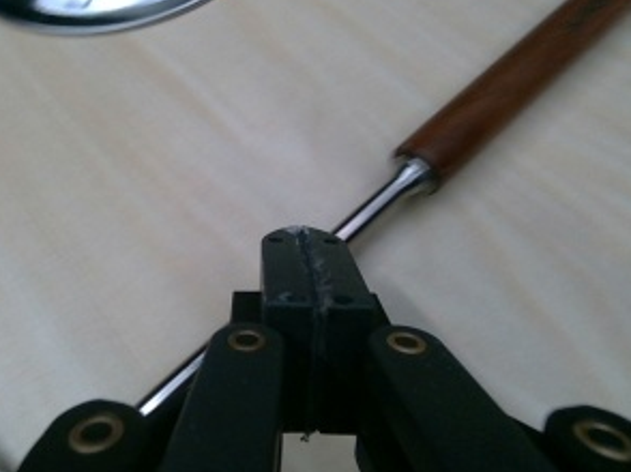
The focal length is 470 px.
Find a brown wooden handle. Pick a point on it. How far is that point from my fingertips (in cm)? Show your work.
Where the fingertips would meet: pixel (289, 265), depth ≈ 11.2 cm
Brown wooden handle: pixel (462, 127), depth ≈ 13.7 cm
Forward = object depth - fingertip depth = 13.7 - 11.2 = 2.5 cm
Right of the fingertips ≈ 5.3 cm
Down from the fingertips ≈ -3.9 cm
Straight-line distance = √(forward² + right² + down²) = √(2.5² + 5.3² + (-3.9)²) = 7.0 cm
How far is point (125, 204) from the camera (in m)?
0.148
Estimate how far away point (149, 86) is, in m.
0.166
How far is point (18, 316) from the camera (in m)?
0.137
